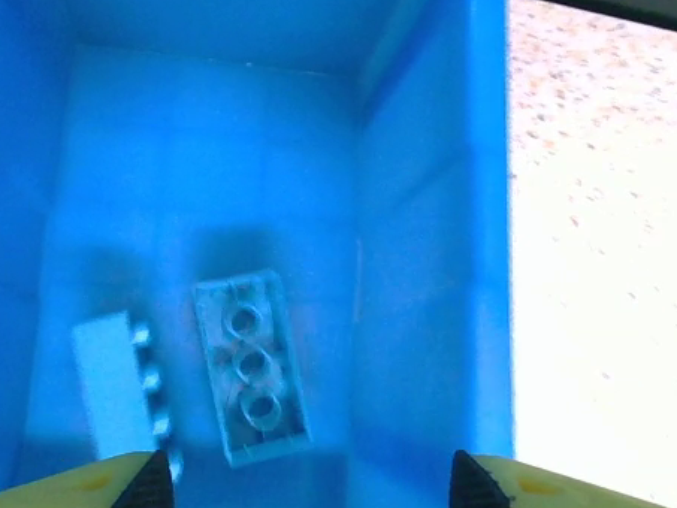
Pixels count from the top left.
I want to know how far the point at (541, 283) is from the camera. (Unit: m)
I'd say 0.272 m.
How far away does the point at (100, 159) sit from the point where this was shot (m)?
The depth is 0.235 m.
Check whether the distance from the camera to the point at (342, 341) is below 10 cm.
No
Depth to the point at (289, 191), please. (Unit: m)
Maybe 0.250 m.
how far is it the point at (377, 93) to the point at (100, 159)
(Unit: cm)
Straight line: 11.7 cm.
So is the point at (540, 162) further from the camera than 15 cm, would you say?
Yes
